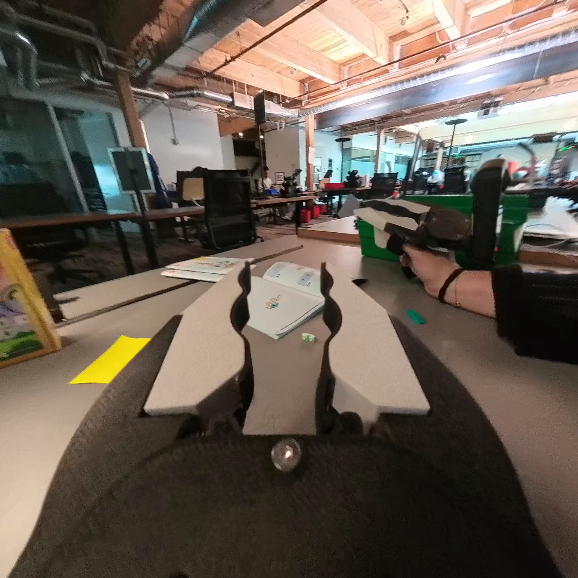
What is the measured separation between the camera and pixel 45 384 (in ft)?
0.791

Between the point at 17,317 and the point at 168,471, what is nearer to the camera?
the point at 168,471

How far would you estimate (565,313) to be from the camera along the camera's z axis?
0.236 meters

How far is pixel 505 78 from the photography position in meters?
4.283

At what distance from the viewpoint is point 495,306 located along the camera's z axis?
0.281 metres

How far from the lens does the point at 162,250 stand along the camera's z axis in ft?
12.666

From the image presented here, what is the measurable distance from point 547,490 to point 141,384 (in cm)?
22.2

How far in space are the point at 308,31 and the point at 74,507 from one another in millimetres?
6455

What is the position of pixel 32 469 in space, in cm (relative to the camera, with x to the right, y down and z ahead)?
(-17.5, 12.3, 16.6)

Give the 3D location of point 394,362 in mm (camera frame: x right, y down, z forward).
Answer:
(33, 23, 75)

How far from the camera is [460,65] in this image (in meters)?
4.358

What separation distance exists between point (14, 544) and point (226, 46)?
19.335 feet

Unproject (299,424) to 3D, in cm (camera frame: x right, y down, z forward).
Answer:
(0.8, 10.4, 18.7)

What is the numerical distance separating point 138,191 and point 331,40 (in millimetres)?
5408

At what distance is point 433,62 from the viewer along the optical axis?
15.177 feet

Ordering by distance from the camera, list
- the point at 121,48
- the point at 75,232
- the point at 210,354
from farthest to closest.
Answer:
the point at 121,48 → the point at 75,232 → the point at 210,354

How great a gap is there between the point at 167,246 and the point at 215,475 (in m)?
4.648

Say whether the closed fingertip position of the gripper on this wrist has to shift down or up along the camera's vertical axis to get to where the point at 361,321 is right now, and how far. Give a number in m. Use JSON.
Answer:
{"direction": "down", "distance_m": 0.027}

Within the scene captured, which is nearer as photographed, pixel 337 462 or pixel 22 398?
pixel 337 462

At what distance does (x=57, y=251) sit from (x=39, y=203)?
57.0 cm

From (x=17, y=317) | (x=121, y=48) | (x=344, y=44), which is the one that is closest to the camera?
(x=17, y=317)

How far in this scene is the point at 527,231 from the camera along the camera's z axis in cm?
57.3

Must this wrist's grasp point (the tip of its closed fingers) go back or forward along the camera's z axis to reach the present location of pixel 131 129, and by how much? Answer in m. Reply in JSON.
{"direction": "forward", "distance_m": 3.935}

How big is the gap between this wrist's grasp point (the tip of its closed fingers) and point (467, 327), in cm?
26.9

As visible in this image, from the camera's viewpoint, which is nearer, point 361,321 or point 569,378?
point 361,321

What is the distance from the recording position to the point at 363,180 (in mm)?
4570

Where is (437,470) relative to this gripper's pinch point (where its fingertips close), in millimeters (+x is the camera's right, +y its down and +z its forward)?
(29, 51, -104)
